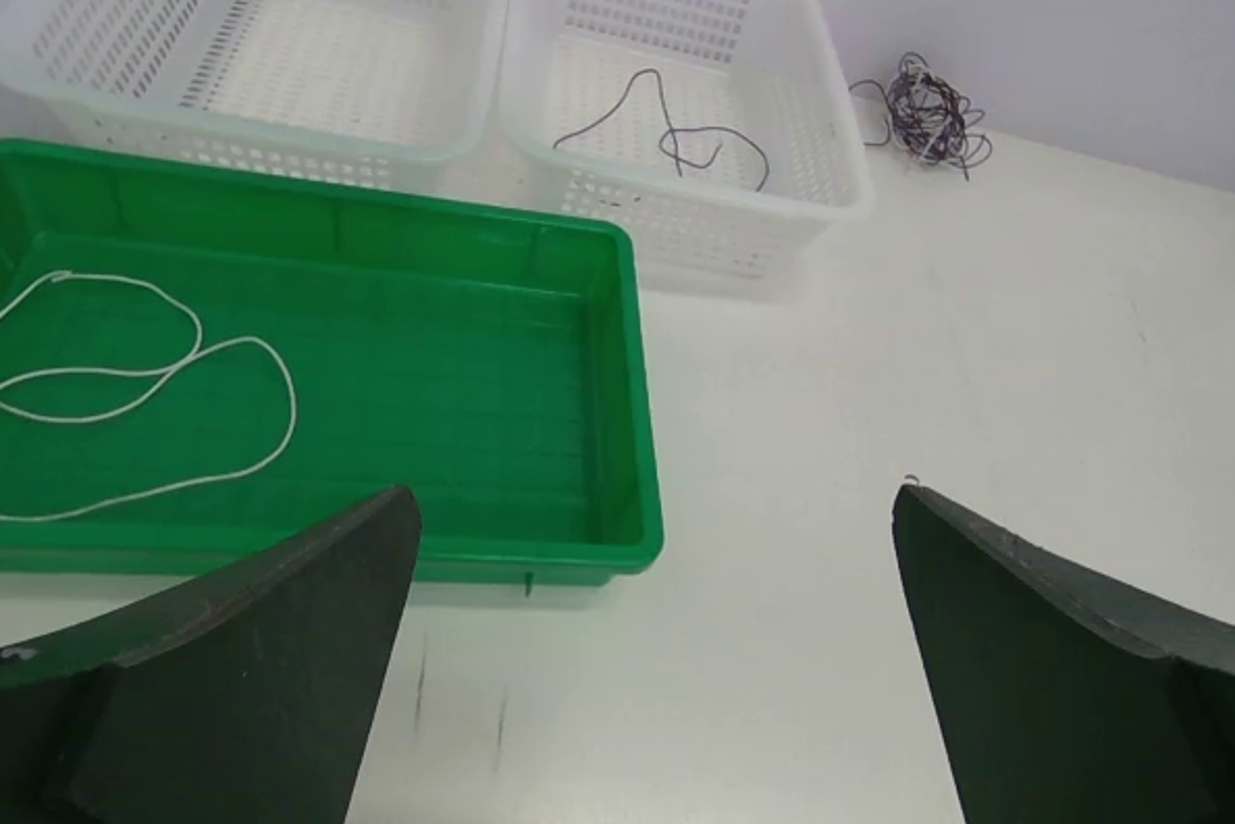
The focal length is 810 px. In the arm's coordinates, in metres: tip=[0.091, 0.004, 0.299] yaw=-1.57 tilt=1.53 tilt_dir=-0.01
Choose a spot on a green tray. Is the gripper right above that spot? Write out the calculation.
Green tray: at (456, 340)
Going straight down, the gripper lands at: (472, 814)
Offset right in the picture ≈ -0.045 m
Offset up in the picture ≈ 0.279 m
Picture right, in the arm's axes = (cos(yaw), sin(yaw)) = (cos(-1.57), sin(-1.57)) = (0.001, -1.000)
Picture up, in the arm's axes = (-sin(yaw), cos(yaw)) = (1.000, 0.001)
Move = offset right · picture right + offset up · picture up = -0.045 · (0.001, -1.000) + 0.279 · (1.000, 0.001) = (0.279, 0.045) m
Goal = tip + move = (0.091, 0.004) + (0.279, 0.045) = (0.370, 0.049) m
Distance to move = √(0.279² + 0.045²) = 0.283 m
Lined up (within 0.02 m)? 0.283 ≥ 0.02, so no
